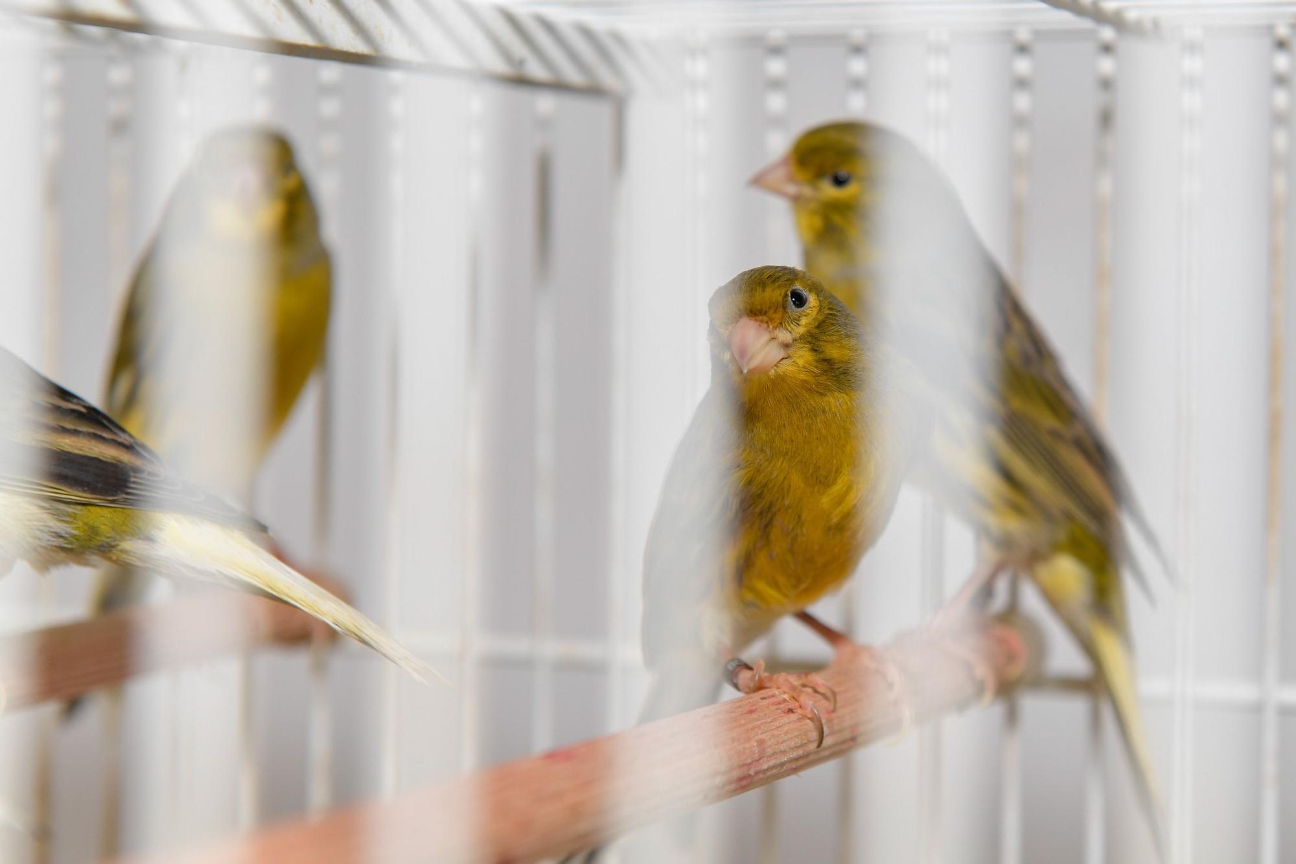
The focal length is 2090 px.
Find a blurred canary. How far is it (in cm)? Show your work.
Pixel: (976, 387)
Endpoints: (831, 128), (1157, 838)
Size in pixels = sqrt((1157 - 831)^2 + (838 - 128)^2) = 781 px
Physical size ≈ 13.0 cm
Depth = focal length * physical size / size in pixels = 2090 * 13.0 / 781 = 34.8 cm
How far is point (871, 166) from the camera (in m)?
0.339
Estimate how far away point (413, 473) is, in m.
0.381
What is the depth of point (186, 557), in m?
0.247
